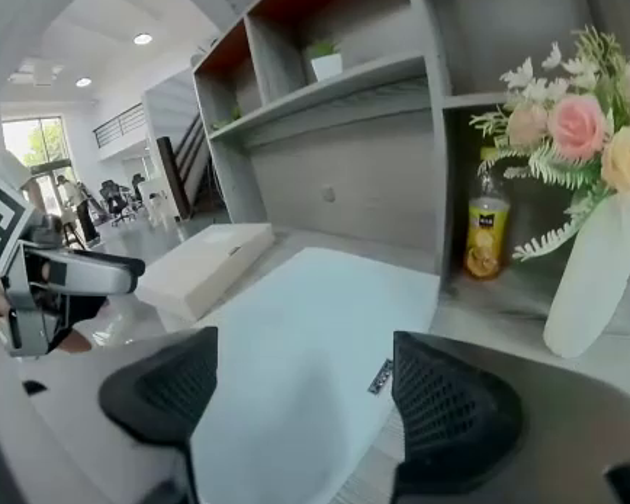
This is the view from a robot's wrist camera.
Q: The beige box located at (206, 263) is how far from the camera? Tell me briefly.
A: Looks like 17.3 in.
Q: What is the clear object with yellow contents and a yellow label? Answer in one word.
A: Bottle
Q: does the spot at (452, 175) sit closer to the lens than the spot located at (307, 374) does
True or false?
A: false
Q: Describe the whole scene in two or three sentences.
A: A gripper with two dark, textured fingers is held over a desk with a pale blue sheet and a flat off-white box on it. Grey shelving stands behind the desk, with a small potted plant, a yellow drink and a white vase of pink and yellow flowers. To the left, a bright room with a staircase, a large window and office chairs can be seen.
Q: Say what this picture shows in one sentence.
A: A gripper reaches over a grey desk with shelves, where a flat box, a pale blue sheet, a drink and a vase of flowers are set out in a bright indoor space.
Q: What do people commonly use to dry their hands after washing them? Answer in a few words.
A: A towel
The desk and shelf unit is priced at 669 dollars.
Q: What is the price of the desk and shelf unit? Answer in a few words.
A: 669 dollars
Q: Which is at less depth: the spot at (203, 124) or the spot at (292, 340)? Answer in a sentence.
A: It looks like the spot at (292, 340) is nearer.
